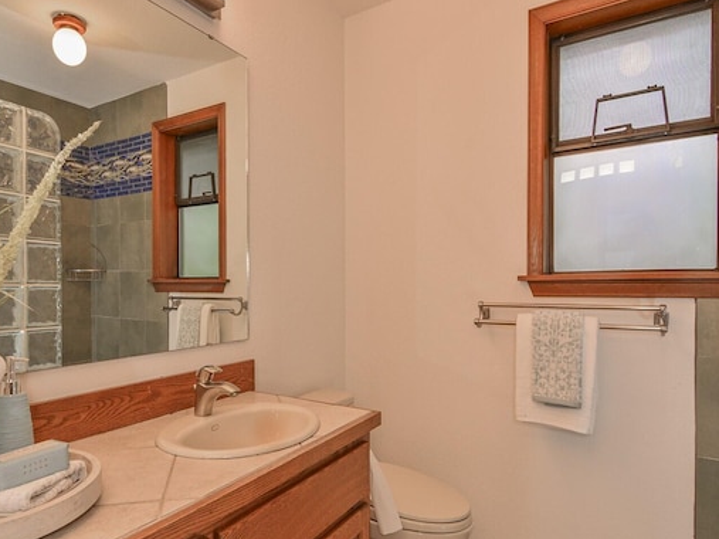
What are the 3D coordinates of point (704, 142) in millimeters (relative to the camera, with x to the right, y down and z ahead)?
(1158, -424, 1677)

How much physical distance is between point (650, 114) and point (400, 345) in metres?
1.27

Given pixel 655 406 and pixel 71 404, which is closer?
pixel 71 404

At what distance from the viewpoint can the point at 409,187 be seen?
2.07 meters

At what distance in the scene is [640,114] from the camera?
1776 millimetres

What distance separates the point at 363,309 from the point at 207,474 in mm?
1373

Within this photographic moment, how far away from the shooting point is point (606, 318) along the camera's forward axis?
5.57ft

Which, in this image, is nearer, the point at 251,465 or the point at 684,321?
the point at 251,465

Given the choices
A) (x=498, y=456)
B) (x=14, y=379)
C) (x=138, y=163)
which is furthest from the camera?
(x=498, y=456)

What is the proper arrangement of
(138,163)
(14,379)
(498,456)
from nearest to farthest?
1. (14,379)
2. (138,163)
3. (498,456)

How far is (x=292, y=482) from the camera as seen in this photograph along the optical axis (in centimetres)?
97

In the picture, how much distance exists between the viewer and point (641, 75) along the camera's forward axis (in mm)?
1793

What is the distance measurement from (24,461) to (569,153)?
1.94 meters

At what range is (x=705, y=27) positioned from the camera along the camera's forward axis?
1706 mm

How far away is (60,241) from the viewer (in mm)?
1079

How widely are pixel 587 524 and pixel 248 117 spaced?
1.92m

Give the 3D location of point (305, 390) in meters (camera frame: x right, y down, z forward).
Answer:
(-0.23, 0.51, 1.90)

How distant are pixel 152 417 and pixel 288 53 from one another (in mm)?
1472

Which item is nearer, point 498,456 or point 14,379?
point 14,379

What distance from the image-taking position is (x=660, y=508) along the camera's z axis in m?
1.59

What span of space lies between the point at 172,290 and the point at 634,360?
5.13ft

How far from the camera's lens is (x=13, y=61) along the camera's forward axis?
101 centimetres

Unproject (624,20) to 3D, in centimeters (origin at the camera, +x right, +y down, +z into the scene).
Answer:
(96, -90, 182)
